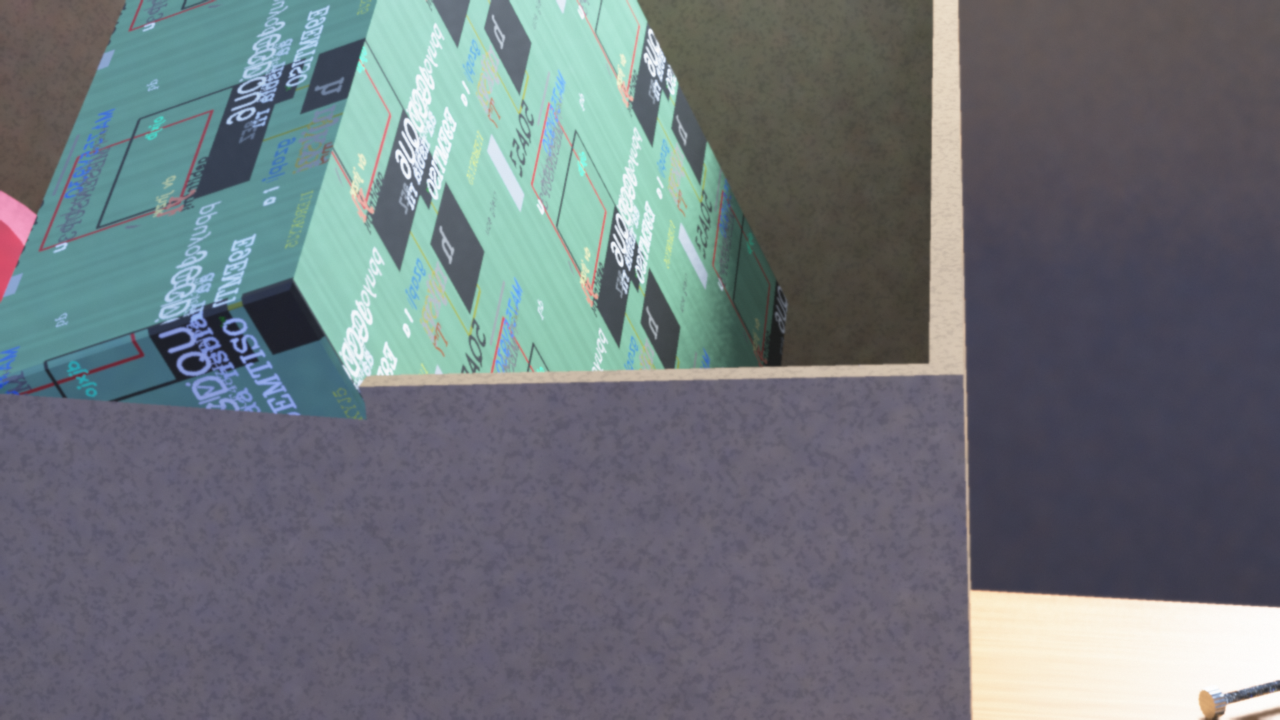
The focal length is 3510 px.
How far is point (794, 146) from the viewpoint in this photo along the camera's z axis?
2.696 ft

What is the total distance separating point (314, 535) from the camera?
54.3cm

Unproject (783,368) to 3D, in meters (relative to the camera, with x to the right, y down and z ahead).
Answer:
(0.022, 0.001, 0.532)

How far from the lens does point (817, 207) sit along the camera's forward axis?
2.710 ft

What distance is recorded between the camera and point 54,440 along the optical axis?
0.541 m

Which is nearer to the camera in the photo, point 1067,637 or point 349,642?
point 349,642

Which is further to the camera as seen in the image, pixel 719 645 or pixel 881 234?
pixel 881 234

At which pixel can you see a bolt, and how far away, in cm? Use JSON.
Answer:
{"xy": [1220, 700], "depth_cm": 80.2}

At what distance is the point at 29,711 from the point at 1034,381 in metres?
0.639

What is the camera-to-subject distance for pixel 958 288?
1.855 feet

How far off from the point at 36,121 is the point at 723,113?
164mm

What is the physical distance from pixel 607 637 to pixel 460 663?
0.024m

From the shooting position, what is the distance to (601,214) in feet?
2.193

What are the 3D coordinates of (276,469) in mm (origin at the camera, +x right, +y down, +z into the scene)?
(-56, 17, 540)

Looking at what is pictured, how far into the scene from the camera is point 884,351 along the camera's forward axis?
0.836m

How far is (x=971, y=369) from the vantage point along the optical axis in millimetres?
1156
